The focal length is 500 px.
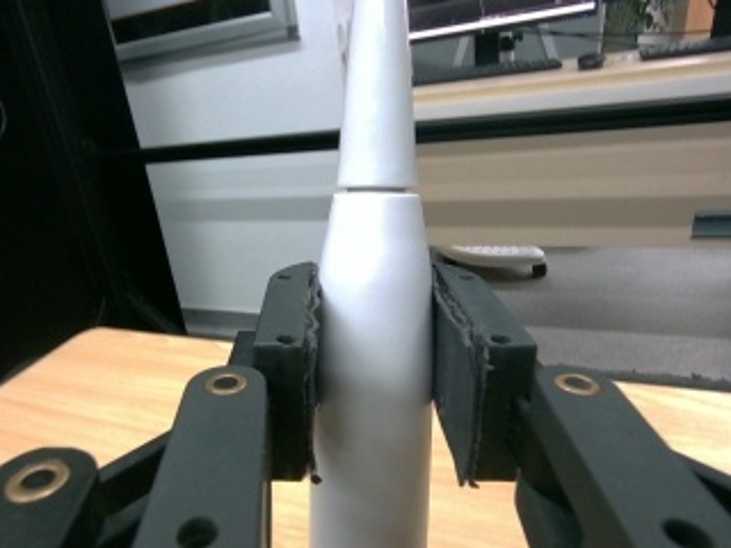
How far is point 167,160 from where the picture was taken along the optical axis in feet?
3.937

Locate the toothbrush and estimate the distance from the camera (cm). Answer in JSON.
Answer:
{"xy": [371, 343], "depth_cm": 9.5}

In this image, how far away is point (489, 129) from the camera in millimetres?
970

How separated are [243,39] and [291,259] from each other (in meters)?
0.627

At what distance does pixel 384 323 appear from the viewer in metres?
0.096

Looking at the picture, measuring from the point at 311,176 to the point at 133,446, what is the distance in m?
1.086

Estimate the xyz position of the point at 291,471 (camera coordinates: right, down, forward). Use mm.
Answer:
(-12, 33, 81)

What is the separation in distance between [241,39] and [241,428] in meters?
1.429

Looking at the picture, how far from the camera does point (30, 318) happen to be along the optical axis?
4.297ft

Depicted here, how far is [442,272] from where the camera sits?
0.364ft

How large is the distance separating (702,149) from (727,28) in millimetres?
513

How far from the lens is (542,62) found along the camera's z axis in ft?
4.299

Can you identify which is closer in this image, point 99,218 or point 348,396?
point 348,396

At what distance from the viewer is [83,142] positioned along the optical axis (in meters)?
1.278

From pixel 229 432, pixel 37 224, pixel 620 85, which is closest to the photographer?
pixel 229 432

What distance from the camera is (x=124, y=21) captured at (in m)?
1.377

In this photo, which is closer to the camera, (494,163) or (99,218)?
(494,163)

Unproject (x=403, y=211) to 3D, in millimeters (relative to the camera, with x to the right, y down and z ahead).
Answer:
(7, -12, 100)
